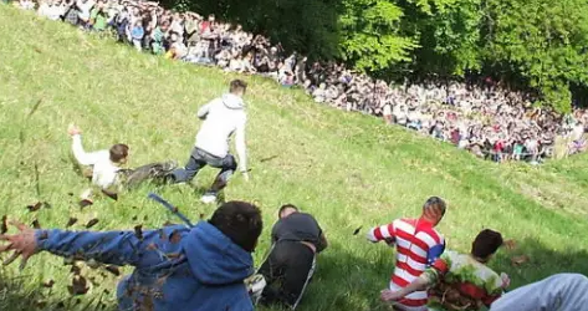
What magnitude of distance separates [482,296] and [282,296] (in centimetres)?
229

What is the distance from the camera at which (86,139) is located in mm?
15434

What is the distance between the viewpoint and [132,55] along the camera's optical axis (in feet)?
84.7

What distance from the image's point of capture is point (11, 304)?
449 centimetres

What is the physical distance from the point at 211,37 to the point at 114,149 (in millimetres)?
23917

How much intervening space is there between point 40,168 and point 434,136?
105ft

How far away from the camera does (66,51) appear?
22.7 meters

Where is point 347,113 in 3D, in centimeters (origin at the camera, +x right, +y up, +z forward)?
(183, 143, 3576)

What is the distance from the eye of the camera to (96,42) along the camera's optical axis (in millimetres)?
25582

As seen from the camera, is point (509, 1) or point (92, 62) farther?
point (509, 1)

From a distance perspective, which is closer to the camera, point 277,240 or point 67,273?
point 67,273

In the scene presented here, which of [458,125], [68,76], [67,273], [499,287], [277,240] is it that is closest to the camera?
[67,273]

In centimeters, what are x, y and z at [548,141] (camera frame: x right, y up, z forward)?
(1260, 71, 5202)

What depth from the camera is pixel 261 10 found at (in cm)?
4328

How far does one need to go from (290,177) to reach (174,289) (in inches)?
535

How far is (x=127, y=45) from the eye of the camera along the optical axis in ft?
93.0

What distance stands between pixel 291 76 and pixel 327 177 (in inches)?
680

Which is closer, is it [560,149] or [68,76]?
[68,76]

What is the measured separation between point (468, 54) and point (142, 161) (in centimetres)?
4120

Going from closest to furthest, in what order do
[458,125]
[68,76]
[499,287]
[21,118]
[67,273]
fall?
[67,273] < [499,287] < [21,118] < [68,76] < [458,125]

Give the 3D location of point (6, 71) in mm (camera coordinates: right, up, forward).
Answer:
(-4928, 1440, 17641)

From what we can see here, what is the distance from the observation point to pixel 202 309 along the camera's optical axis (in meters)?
5.58

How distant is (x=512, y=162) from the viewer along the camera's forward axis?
43.2 meters
